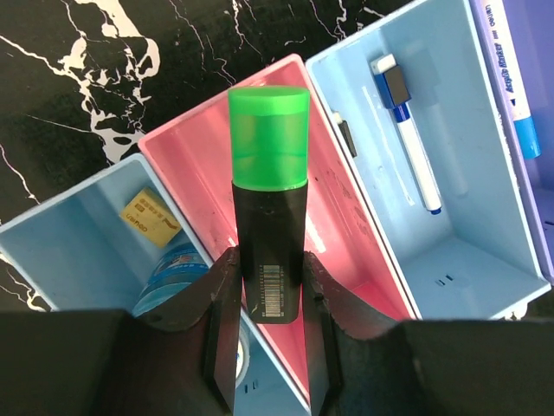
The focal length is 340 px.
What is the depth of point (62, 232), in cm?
17.7
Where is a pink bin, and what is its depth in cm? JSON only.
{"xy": [187, 151], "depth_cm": 20.4}
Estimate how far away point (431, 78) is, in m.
0.184
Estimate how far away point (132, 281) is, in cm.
21.8
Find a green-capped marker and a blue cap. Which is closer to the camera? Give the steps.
Green-capped marker: at (270, 116), depth ≈ 9.7 cm
Blue cap: at (525, 130), depth ≈ 22.4 cm
Compare the depths: 9.7 < 22.4
Closer to the camera: green-capped marker
